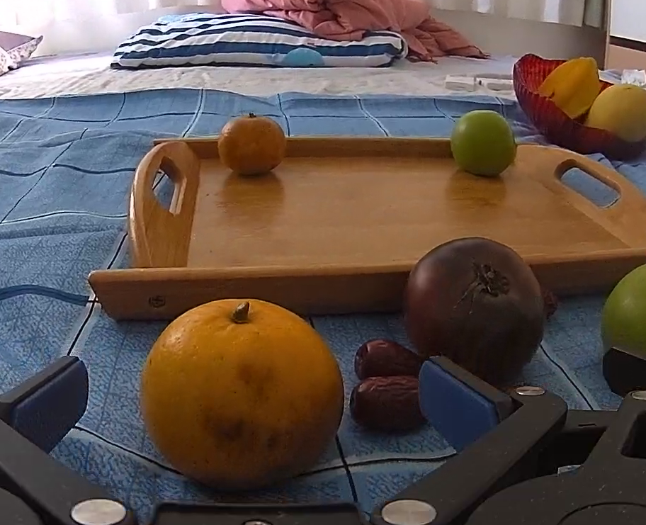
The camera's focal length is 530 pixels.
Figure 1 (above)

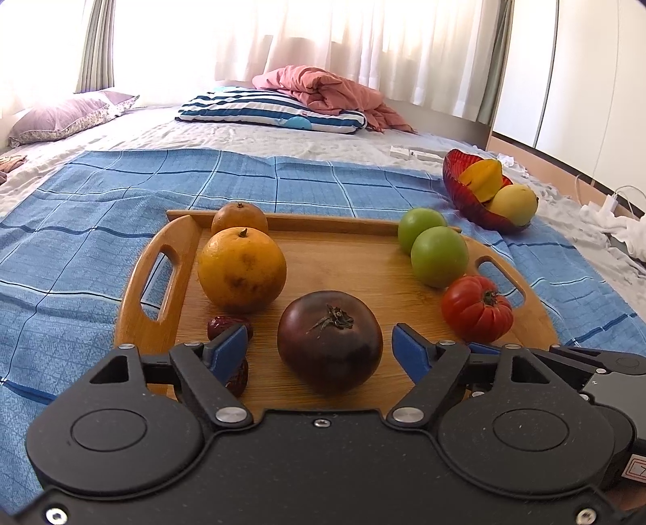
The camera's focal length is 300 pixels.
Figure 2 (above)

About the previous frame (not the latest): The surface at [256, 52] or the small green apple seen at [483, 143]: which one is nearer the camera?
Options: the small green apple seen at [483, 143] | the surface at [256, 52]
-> the small green apple seen at [483, 143]
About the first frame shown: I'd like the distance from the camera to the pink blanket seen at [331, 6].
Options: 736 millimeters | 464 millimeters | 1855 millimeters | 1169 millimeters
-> 1169 millimeters
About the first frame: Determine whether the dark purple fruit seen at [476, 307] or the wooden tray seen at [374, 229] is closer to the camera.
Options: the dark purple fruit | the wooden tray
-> the dark purple fruit
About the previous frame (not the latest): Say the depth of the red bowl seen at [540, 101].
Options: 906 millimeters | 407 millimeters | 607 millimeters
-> 607 millimeters
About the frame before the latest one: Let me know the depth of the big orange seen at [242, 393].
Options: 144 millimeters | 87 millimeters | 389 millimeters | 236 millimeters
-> 144 millimeters
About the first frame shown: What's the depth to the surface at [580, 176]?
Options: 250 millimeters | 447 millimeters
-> 447 millimeters
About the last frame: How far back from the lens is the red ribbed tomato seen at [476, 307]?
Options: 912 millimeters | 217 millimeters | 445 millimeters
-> 217 millimeters
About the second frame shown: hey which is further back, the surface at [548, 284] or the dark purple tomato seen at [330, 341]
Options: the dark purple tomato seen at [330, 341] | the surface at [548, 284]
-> the surface at [548, 284]
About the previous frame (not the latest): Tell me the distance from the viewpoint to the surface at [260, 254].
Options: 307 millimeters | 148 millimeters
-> 307 millimeters
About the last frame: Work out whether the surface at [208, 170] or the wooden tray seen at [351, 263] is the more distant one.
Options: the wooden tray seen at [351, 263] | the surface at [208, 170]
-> the surface at [208, 170]
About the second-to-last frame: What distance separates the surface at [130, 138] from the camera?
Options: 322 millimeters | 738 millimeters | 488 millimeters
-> 488 millimeters
